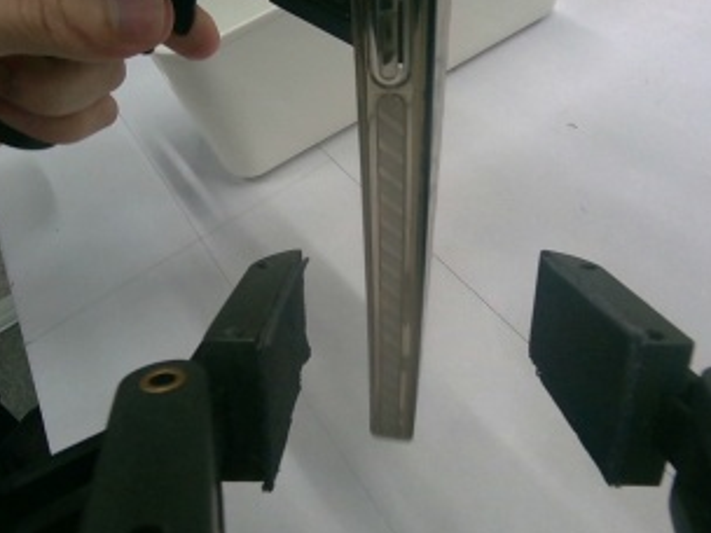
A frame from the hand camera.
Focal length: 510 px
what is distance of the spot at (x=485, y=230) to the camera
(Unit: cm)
Around 26.1 cm.
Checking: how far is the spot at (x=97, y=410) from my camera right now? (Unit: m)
About 0.246 m from the camera.
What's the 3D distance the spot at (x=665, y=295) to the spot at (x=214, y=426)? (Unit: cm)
approx 22.0 cm
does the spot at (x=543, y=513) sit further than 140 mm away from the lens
Yes
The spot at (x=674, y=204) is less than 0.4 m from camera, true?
Yes
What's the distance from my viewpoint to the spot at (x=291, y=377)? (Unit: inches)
3.6 in from the camera.
